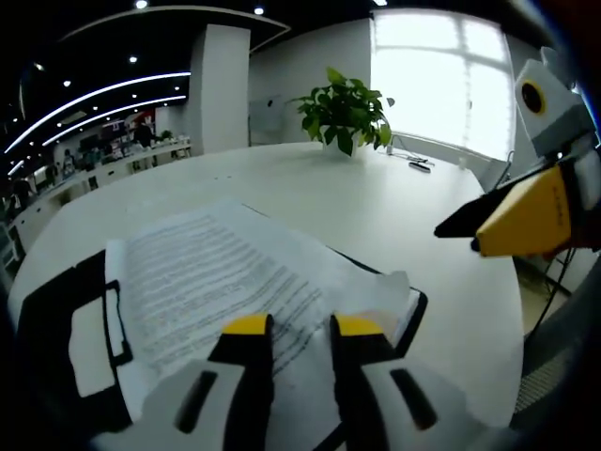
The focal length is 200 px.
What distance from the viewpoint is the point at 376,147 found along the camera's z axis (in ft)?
2.42

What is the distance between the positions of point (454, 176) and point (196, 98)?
298.3 centimetres

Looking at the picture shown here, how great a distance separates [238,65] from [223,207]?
2993mm

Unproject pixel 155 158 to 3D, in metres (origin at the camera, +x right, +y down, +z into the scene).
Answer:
(-3.294, -1.502, 3.341)

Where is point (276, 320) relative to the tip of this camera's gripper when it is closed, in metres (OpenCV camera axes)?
(-0.020, 0.004, 0.003)

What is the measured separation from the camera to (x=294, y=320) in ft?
0.39

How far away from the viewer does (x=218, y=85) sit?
2.01 meters

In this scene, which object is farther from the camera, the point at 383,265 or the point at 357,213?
the point at 357,213

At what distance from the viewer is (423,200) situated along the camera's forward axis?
0.36 metres

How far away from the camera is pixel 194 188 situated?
38.9 centimetres

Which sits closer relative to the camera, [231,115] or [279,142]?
[231,115]

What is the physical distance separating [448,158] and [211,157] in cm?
212.9

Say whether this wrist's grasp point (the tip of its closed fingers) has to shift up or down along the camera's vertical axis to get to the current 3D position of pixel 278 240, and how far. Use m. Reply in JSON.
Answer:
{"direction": "up", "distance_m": 0.043}

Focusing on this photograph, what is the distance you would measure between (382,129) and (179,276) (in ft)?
2.69

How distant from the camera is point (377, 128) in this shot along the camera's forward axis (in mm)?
679

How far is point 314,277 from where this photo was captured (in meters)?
0.16

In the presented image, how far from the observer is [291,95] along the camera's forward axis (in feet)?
8.55

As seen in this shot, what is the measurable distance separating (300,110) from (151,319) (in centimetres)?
84.0

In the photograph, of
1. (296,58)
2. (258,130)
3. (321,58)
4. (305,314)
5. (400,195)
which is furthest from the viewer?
(258,130)

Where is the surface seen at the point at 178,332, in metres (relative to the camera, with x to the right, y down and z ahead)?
(-0.084, 0.072, 0.100)

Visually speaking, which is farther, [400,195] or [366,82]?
[366,82]

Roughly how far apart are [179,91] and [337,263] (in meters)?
7.18

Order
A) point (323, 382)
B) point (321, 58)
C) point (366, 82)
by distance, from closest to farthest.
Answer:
1. point (323, 382)
2. point (366, 82)
3. point (321, 58)

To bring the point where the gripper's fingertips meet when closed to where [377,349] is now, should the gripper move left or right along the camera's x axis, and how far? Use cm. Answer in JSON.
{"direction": "right", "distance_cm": 2.8}

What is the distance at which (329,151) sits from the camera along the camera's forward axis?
0.70m

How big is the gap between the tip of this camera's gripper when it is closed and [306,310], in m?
0.01

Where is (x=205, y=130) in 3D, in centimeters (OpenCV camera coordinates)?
(-129.4, -126.8, 218.5)
